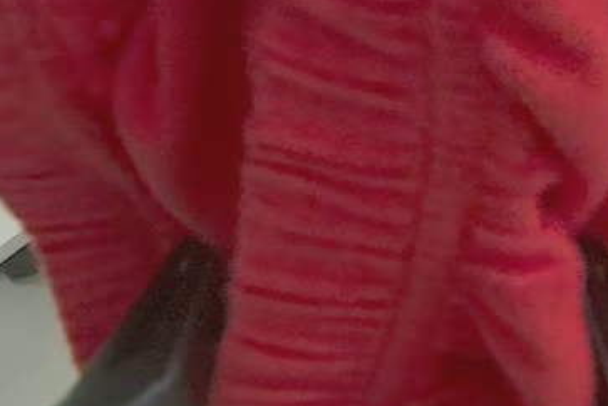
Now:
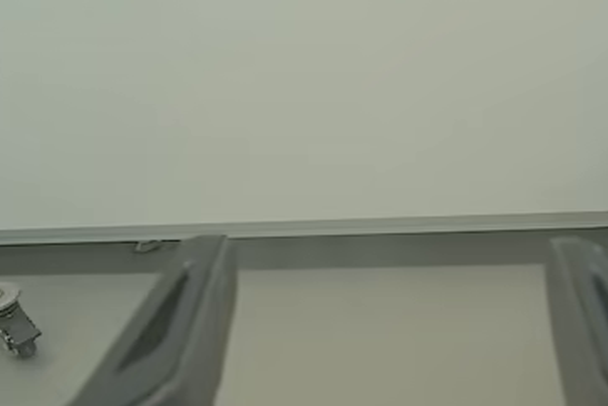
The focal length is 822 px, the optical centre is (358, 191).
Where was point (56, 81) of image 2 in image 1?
hidden
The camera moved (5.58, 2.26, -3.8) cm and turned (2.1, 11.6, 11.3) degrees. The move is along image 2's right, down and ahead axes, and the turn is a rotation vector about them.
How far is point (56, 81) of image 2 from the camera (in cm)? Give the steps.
Match in image 1: hidden, so can't triangulate
Depth by eye ≈ 87.7 cm
